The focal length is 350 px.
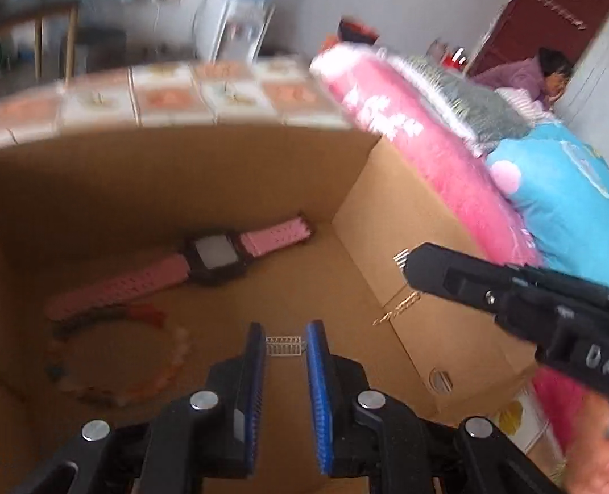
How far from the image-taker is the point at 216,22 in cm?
144.5

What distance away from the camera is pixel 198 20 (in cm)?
154.3

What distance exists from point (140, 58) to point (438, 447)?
1891 mm

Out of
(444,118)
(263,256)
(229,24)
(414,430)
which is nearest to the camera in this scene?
(414,430)

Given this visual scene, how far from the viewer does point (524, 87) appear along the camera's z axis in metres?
1.341

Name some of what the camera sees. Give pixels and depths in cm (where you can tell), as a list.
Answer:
- thin gold chain [400,310]
- box [423,232]: 27.3 cm

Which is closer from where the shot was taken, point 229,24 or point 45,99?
point 45,99

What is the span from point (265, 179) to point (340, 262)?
4.66 inches

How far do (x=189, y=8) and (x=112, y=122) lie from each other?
1.618 metres

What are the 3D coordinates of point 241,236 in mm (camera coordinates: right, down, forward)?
(-54, -9, 299)

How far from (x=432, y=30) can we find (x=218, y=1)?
173.3 cm

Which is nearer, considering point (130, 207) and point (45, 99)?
point (130, 207)

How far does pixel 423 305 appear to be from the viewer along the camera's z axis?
0.282m

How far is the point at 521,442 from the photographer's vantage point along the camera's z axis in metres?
0.276

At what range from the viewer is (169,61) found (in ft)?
5.007

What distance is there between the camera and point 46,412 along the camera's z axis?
159 mm

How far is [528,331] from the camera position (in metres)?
0.116

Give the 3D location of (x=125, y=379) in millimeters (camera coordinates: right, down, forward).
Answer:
(-117, 88, 198)
